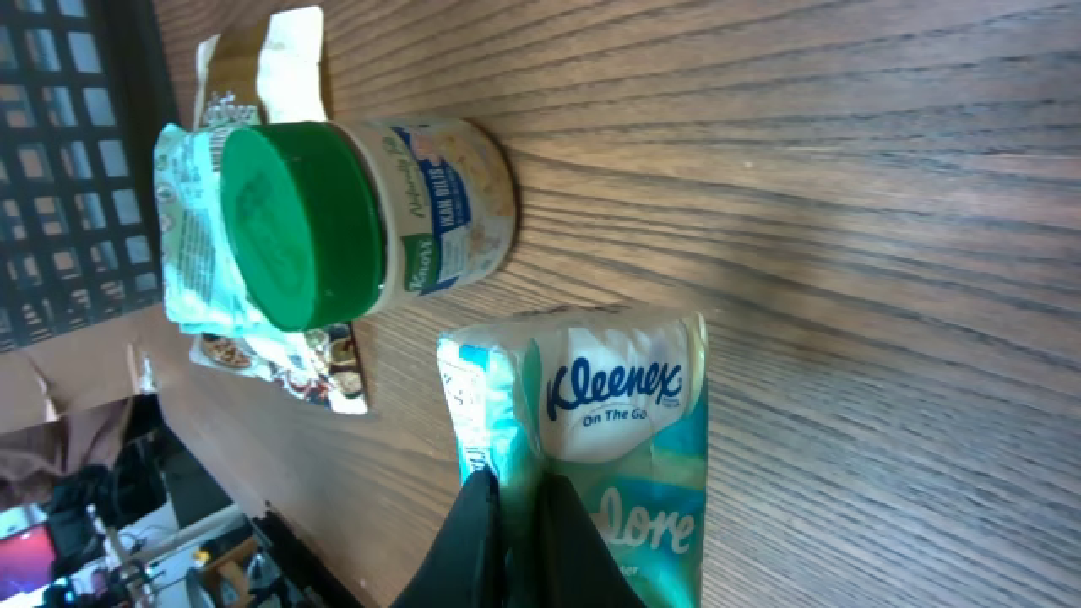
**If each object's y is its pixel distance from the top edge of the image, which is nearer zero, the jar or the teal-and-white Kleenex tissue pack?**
the jar

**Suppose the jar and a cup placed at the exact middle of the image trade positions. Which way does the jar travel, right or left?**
right

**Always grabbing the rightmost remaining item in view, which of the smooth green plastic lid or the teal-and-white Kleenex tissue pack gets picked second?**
the smooth green plastic lid

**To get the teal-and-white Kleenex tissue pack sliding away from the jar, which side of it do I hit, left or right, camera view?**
left

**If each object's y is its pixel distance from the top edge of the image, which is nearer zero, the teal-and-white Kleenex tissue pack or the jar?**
the jar

